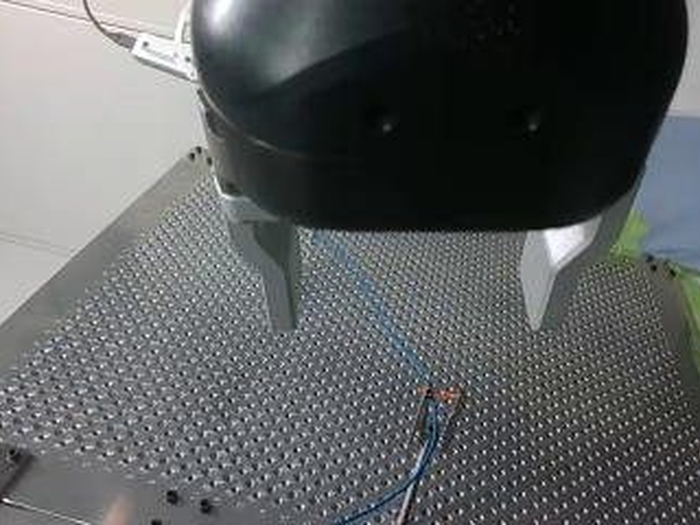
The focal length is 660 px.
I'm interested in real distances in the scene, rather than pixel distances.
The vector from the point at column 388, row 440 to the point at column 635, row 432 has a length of 11.3 inches.
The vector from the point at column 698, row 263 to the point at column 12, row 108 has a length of 63.8 inches.
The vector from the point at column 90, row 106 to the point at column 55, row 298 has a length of 41.4 inches.
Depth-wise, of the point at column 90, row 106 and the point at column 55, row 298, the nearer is the point at column 55, row 298.
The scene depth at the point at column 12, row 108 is 68.1 inches.
